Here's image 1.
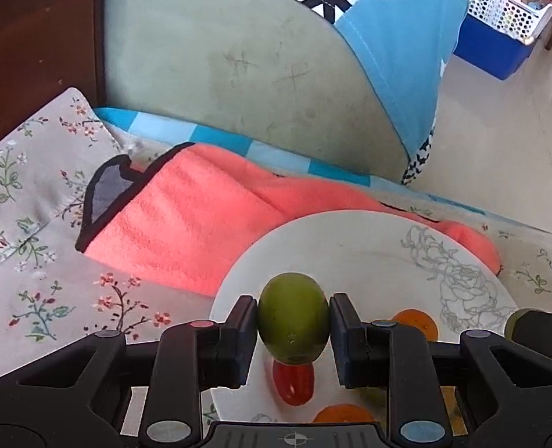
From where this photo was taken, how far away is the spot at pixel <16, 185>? 272 mm
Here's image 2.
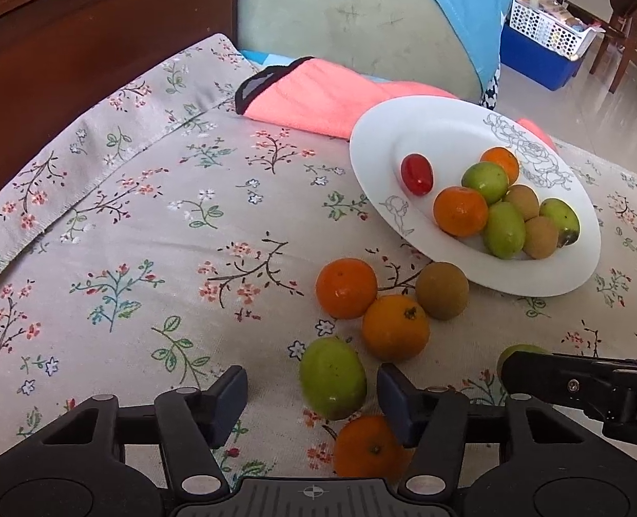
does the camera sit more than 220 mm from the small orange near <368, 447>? No
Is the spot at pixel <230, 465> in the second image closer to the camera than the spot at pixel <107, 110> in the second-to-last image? Yes
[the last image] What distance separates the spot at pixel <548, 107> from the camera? 1241 mm
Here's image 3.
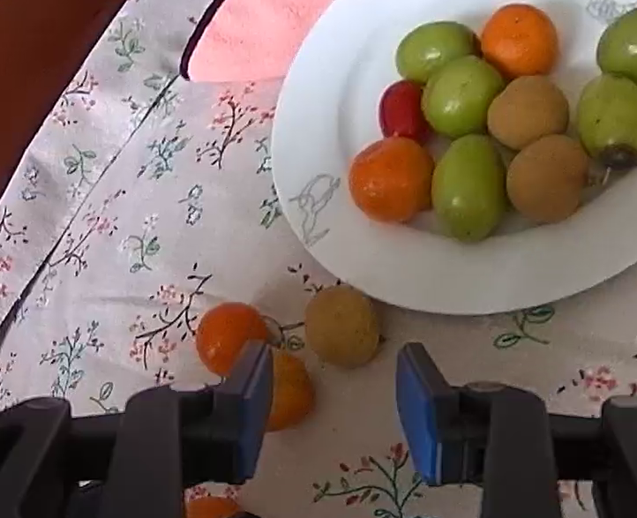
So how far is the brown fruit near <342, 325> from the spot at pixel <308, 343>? 33 mm
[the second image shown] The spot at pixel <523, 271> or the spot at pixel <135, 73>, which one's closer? The spot at pixel <523, 271>
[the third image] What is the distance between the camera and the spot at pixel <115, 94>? 413 mm
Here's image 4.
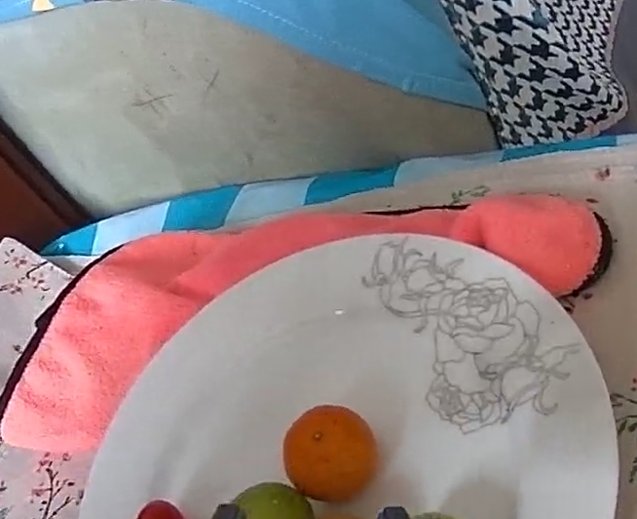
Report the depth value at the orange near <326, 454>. 220 mm
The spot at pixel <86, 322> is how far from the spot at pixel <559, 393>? 231 mm
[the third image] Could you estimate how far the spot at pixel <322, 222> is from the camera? 258 mm
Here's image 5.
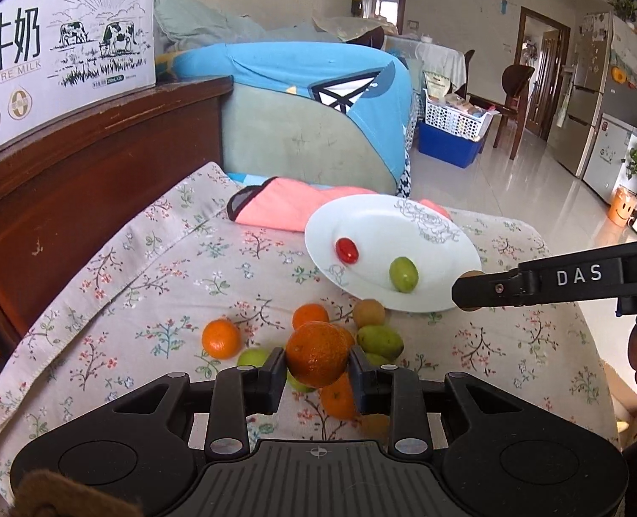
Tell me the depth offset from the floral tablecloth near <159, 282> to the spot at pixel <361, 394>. -199 mm
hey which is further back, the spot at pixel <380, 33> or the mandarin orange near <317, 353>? The spot at pixel <380, 33>
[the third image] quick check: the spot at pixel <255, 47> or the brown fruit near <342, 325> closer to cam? The brown fruit near <342, 325>
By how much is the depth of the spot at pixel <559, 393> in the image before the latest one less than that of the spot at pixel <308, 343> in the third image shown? 41 mm
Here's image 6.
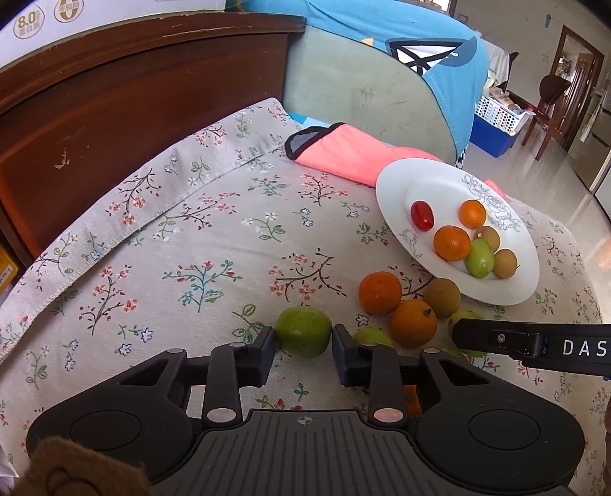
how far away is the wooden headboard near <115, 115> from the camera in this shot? 180 mm
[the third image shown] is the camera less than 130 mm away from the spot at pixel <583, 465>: Yes
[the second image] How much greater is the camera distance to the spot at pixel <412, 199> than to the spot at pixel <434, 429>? 157 mm
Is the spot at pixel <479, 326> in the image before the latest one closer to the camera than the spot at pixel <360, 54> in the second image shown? Yes
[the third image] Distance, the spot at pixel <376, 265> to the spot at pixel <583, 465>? 153 mm
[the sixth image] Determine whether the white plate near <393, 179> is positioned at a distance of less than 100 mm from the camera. No
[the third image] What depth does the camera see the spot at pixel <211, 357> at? 250 mm
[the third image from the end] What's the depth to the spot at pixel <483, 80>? 373 mm
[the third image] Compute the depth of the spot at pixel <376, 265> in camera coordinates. 236 mm
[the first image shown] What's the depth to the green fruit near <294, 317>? 135 mm
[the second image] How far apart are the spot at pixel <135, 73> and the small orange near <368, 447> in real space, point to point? 341 mm
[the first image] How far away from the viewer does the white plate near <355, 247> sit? 278 mm
